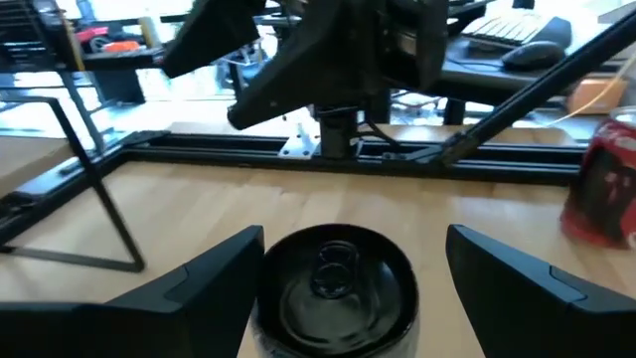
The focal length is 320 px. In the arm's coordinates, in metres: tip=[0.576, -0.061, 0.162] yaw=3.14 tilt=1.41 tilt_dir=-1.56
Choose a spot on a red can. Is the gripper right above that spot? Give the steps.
Red can: at (599, 210)
Going straight down, the gripper lands at: (350, 251)
Error right in the picture ≈ 0.237 m
Error up in the picture ≈ 0.153 m
Picture right, in the arm's axes = (cos(yaw), sin(yaw)) = (cos(3.14), sin(3.14)) = (-1.000, 0.002)
Picture up, in the arm's axes = (-sin(yaw), cos(yaw)) = (-0.002, -1.000)
Move = error right × picture right + error up × picture up = 0.237 × (-1.000, 0.002) + 0.153 × (-0.002, -1.000) = (-0.237, -0.153) m
Goal = tip + move = (0.576, -0.061) + (-0.237, -0.153) = (0.339, -0.214) m
Length of the move = √((-0.237)² + (-0.153)²) = 0.282 m
Lined up (within 0.02 m)? 0.282 ≥ 0.02, so no
